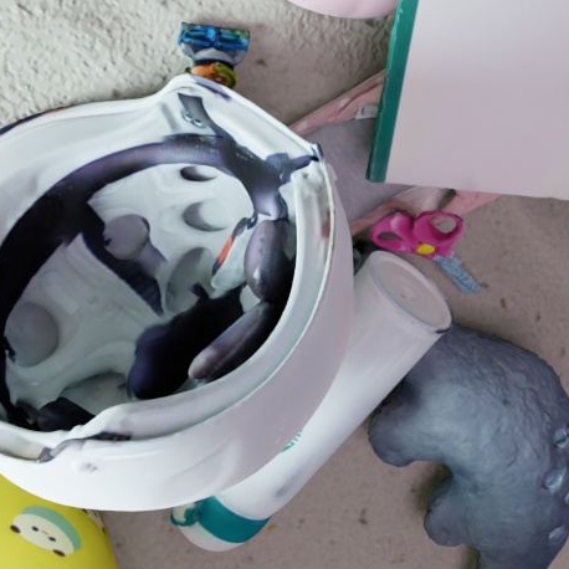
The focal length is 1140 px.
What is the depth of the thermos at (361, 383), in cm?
72.3
